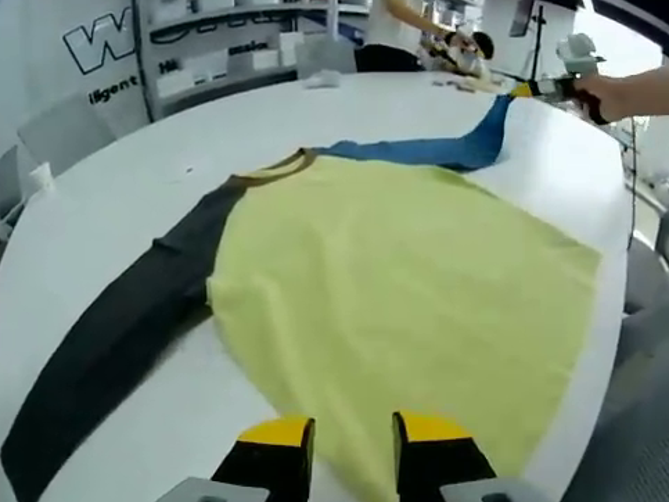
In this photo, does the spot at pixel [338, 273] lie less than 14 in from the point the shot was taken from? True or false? True.
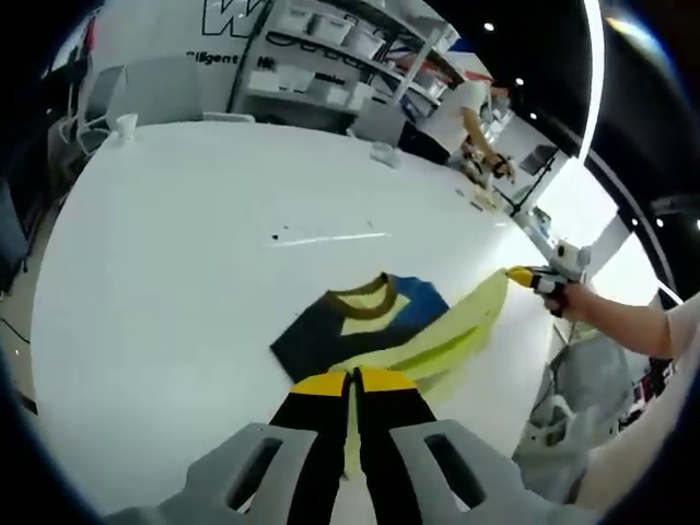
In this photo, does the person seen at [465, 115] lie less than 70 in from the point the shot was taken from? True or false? True.
